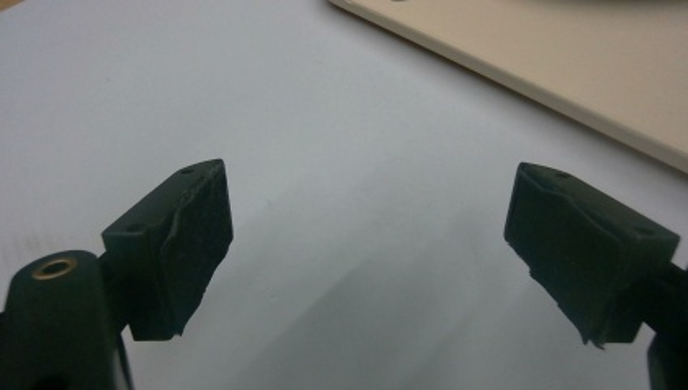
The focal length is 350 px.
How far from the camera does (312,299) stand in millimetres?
124

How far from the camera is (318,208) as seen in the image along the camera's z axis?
14.5 cm

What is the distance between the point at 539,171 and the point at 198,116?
166 millimetres

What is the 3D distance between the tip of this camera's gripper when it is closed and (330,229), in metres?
0.037

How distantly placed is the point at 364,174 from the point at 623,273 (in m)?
0.099

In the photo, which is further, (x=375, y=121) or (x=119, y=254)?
(x=375, y=121)

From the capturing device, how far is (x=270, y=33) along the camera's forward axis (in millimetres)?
223

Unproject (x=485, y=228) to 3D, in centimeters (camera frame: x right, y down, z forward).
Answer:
(5.2, 1.2, 13.0)

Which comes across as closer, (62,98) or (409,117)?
(409,117)

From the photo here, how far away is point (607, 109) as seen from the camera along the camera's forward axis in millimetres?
150

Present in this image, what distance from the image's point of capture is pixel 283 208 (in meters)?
0.147

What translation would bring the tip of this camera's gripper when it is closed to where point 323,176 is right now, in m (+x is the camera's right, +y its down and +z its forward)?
(-0.014, -0.004, 0.046)

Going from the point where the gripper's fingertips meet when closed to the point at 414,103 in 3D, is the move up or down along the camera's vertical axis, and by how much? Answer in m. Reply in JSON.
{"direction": "up", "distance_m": 0.040}

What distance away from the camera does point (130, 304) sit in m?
0.069

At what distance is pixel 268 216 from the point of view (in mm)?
146

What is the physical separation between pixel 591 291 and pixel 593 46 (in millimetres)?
154

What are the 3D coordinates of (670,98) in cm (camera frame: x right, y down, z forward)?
(14.0, -4.1, 14.9)

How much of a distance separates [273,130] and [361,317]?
10.0 cm

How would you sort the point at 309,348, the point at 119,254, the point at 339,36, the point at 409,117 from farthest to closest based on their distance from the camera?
1. the point at 339,36
2. the point at 409,117
3. the point at 309,348
4. the point at 119,254

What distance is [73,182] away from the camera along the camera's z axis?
17.4 cm

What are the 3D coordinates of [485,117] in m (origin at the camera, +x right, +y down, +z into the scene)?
(0.064, -0.035, 0.159)

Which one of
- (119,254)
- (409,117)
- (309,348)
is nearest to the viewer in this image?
(119,254)

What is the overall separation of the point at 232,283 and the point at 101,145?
119 mm

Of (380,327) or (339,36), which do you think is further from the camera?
(339,36)

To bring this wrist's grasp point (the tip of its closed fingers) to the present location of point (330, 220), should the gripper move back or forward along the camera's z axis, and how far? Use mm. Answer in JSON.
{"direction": "forward", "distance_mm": 33}

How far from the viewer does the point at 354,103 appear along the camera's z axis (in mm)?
177

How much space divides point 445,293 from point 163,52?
226 millimetres
